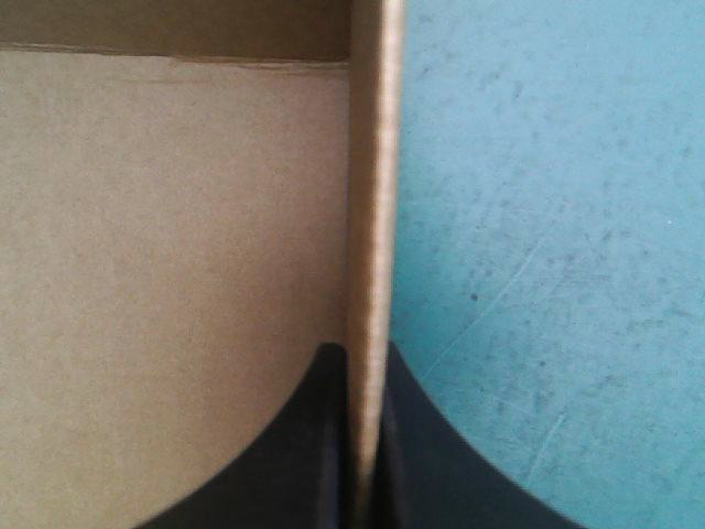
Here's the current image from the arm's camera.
The point at (79, 81) — depth, in mm?
189 mm
Is the point at (576, 197) more in the foreground than the point at (311, 474)? True or false?
False
Give the depth of the point at (50, 287) relative to the camera. Use mm.
195 mm
Compute the depth of the point at (655, 424) in camera coordinates. Use mm.
184 mm
What depth would a depth sensor at the camera report for the point at (532, 367), in mm?
188 mm
From this vantage point, how far off is the point at (41, 306), in mm?
196 mm
Say how far the point at (532, 367) is from the point at (79, 81). Use mm.
184 mm
